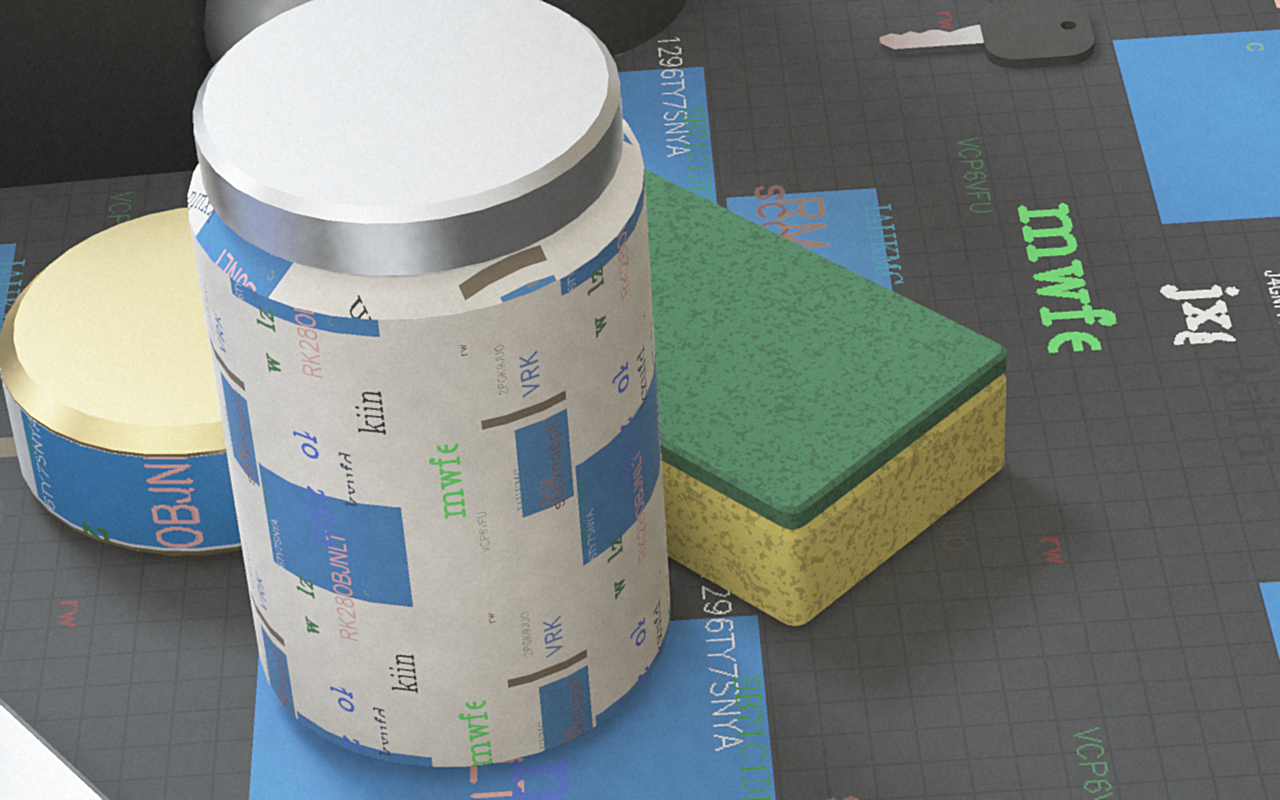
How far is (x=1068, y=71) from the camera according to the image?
0.849 metres

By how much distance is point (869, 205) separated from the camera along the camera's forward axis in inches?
31.84

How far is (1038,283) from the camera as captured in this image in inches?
30.79

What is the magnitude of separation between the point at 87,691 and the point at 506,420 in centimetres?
13.0

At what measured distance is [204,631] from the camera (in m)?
0.705

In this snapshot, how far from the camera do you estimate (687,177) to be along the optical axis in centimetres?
82.1

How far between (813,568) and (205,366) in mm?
134

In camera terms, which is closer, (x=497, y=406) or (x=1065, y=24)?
(x=497, y=406)

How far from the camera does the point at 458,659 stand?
645 mm

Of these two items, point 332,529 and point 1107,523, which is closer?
point 332,529

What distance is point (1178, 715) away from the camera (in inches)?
26.44

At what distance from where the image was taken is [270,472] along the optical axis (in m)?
0.632

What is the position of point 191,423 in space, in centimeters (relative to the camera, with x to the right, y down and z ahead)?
(-9.1, 0.5, 70.2)

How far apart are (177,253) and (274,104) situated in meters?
0.141

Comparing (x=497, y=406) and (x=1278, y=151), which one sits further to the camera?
(x=1278, y=151)

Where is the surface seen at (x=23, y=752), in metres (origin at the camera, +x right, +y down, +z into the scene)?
(-0.118, 0.067, 0.662)

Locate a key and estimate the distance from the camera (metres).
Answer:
(1012,35), 0.857 metres

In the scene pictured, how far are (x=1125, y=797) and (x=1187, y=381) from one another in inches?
5.04
